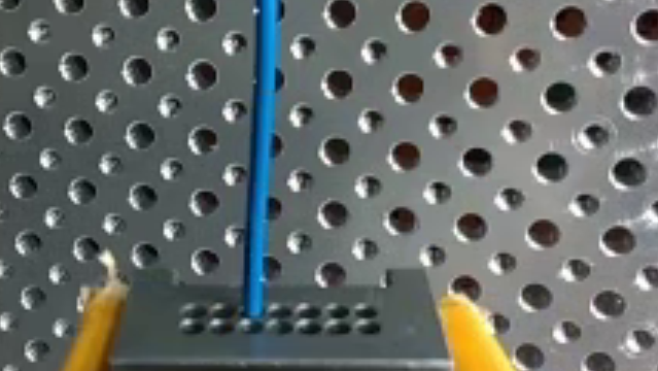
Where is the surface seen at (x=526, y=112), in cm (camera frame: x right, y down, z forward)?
(5.4, -2.0, 26.1)

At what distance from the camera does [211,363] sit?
102 millimetres

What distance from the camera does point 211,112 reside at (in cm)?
27.4

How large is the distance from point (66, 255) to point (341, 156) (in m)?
0.097

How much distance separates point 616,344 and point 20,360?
0.638ft

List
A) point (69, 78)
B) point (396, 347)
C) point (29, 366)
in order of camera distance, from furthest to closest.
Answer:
point (29, 366) > point (69, 78) > point (396, 347)

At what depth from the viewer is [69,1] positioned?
10.74 inches

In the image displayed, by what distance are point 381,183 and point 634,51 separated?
0.077 m

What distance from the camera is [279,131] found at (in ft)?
0.894

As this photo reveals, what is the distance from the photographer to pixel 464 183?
27.0 cm

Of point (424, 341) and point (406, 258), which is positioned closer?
point (424, 341)

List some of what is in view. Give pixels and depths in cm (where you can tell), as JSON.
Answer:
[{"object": "dark connector", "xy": [285, 369], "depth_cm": 10.3}, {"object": "blue cable", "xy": [264, 57]}, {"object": "perforated table", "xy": [610, 100], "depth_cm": 25.5}]

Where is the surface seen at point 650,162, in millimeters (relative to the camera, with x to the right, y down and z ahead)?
(87, -6, 260)

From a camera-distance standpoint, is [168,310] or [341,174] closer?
[168,310]

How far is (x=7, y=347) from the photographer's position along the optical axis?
0.314 metres

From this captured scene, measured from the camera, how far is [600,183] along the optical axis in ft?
0.866

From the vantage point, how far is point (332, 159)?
0.277m

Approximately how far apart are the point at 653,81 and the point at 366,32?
0.252 feet
